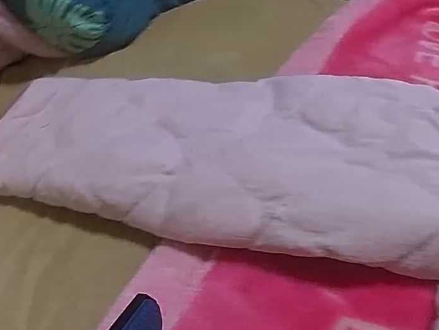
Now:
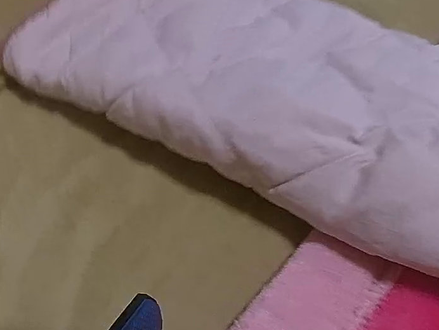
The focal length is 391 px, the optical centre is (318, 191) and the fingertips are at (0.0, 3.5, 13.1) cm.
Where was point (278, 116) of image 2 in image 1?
[118, 171]
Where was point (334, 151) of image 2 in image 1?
[151, 183]
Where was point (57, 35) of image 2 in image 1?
out of view
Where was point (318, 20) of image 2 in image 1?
[157, 96]
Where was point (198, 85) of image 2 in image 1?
[78, 164]
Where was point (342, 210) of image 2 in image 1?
[162, 218]
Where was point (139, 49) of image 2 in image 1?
[46, 151]
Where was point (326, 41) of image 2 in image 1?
[160, 110]
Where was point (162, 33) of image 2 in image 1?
[59, 137]
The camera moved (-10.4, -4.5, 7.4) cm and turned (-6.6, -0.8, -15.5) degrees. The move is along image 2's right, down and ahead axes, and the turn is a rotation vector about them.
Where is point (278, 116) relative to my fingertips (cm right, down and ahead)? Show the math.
In image 1: (118, 171)
Lens distortion: too large to triangulate
Estimated depth ≈ 17.1 cm
Right of the camera = (x − centre x) × depth ÷ focal length = (278 − 318) × 17.1 ÷ 391 = -1.7 cm
Down from the camera = (y − centre y) × depth ÷ focal length = (116 − 191) × 17.1 ÷ 391 = -3.3 cm
From the fingertips = (right, down, depth) − fingertips = (-1.7, -3.3, 17.1) − (0.0, 3.5, 13.1) = (-1.7, -6.8, 4.0) cm
Between the fingers? no
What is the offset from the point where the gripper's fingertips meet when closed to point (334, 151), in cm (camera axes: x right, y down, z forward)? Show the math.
In image 1: (151, 183)
Lens distortion: too large to triangulate
Estimated depth ≈ 16.8 cm
Right of the camera = (x − centre x) × depth ÷ focal length = (334 − 318) × 16.8 ÷ 391 = 0.7 cm
Down from the camera = (y − centre y) × depth ÷ focal length = (151 − 191) × 16.8 ÷ 391 = -1.7 cm
From the fingertips = (right, down, depth) − fingertips = (0.7, -1.7, 16.8) − (0.0, 3.5, 13.1) = (0.7, -5.2, 3.7) cm
Between the fingers? no
